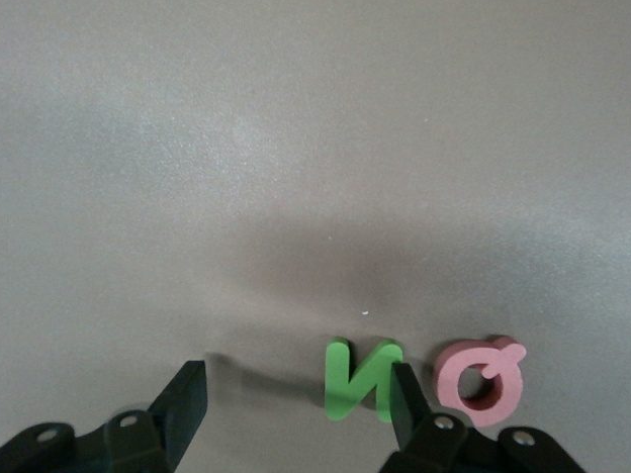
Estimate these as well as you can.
Query: Please report the distance between the lens and the green foam letter located at (x=359, y=378). A rough figure will do. Don't use digits.
Result: One hundred fifty-three millimetres
Query: Pixel (x=551, y=389) — depth? A rough figure will do. Don't use digits.
Result: One hundred fifty-six millimetres
Query: The green foam letter located at (x=359, y=378) and pixel (x=151, y=315): distance? A rough figure will do. Don't use digits.
Result: Eighty-nine millimetres
Query: is the camera less than 300 millimetres away from pixel (x=412, y=139)
Write 1 for yes and 0 for no.
Result: 1
Query: What distance is pixel (x=278, y=128) from the camera at? A rough figure will do. Don't use digits.
Result: One hundred fifty-four millimetres
